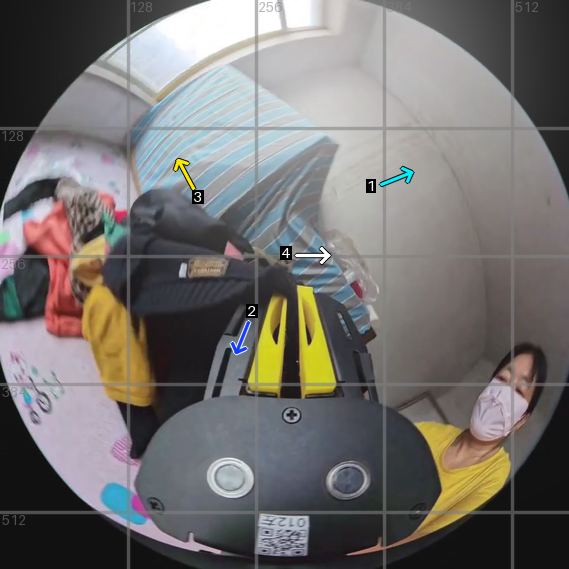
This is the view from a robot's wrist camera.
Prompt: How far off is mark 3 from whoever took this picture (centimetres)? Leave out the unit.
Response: 53.5

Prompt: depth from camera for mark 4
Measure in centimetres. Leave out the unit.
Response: 80.7

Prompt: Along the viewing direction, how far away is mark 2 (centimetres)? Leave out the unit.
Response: 7.3

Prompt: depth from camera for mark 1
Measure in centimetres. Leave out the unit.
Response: 91.3

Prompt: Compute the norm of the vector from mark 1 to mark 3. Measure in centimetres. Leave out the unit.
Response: 159.5

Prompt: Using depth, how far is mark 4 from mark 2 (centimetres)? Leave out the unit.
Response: 79.4

